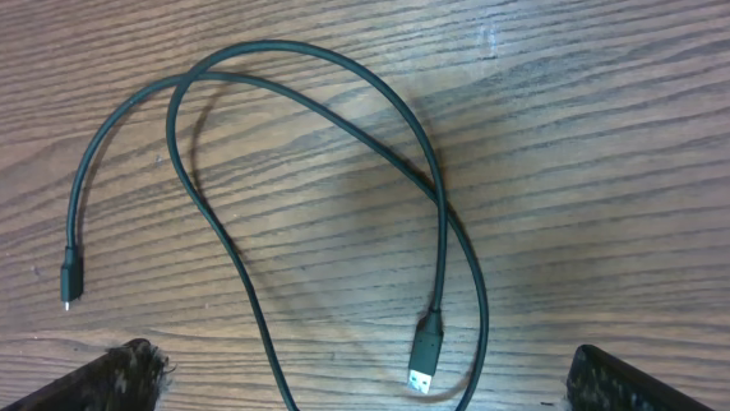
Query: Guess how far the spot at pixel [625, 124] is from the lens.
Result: Depth: 177 millimeters.
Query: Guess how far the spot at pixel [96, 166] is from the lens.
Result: Depth: 237 millimeters.
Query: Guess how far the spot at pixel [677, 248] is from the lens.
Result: Depth: 182 millimeters.
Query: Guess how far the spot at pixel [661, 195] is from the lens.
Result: Depth: 179 millimeters.
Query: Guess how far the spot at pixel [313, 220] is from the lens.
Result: Depth: 216 millimeters.
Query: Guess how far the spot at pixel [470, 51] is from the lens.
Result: Depth: 184 millimeters.
